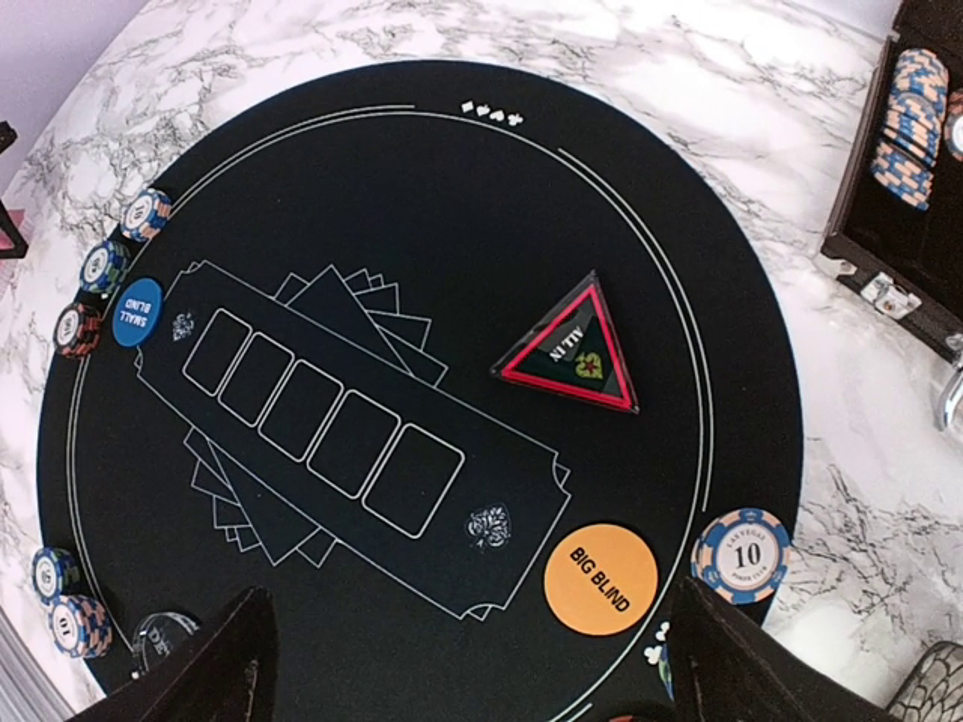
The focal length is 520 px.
- What lateral offset separates the blue button located at (x=142, y=301) from the gripper's fingertips in mm?
- left by 219 mm
- Gripper tips nearest to the orange button located at (x=599, y=572) or the red-edged triangle marker?
- the orange button
- Please report the distance between the lens and the blue button located at (x=142, y=301). Measure in mm.
- ~299 mm
